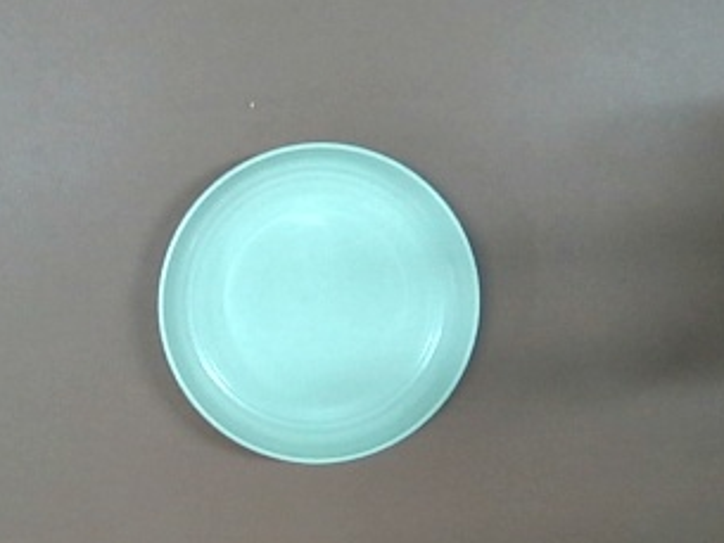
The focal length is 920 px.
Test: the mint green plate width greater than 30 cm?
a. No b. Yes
a. No
